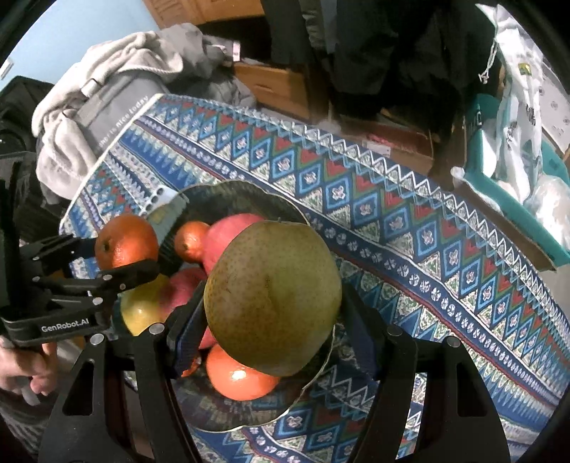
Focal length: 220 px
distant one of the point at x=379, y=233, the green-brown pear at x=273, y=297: the point at x=379, y=233
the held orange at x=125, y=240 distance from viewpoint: 141 millimeters
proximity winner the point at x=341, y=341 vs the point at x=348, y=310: the point at x=348, y=310
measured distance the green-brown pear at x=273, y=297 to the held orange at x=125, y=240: 133 millimeters
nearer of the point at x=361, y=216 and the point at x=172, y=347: the point at x=172, y=347
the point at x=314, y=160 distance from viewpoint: 238 millimeters
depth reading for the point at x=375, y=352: 62 millimeters
